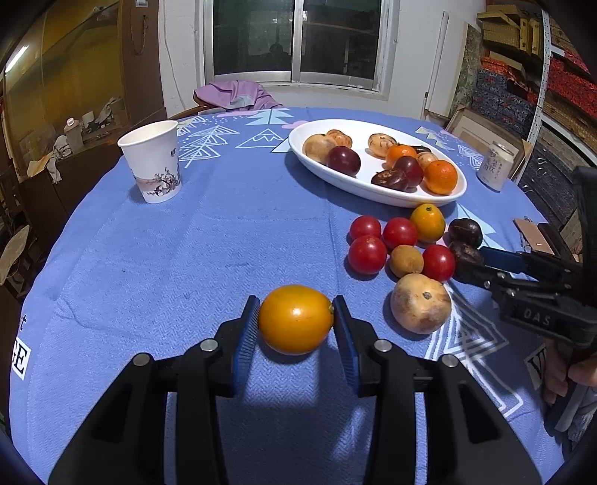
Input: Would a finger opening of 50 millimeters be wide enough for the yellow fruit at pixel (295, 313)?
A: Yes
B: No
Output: A: Yes
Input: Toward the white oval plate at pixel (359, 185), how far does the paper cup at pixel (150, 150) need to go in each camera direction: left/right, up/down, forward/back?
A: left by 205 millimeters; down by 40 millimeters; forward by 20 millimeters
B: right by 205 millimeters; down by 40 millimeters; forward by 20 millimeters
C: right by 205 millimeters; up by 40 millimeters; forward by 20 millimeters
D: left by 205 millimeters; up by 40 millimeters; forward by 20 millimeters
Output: B: right by 205 millimeters; down by 40 millimeters; forward by 20 millimeters
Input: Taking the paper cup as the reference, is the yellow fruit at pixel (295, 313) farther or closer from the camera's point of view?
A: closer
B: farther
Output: A: closer
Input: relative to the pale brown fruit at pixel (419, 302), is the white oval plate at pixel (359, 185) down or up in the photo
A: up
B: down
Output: A: up
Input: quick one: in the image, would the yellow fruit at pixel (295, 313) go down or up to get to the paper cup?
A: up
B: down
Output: A: up
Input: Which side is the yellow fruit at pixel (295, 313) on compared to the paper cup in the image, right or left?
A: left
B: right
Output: B: right
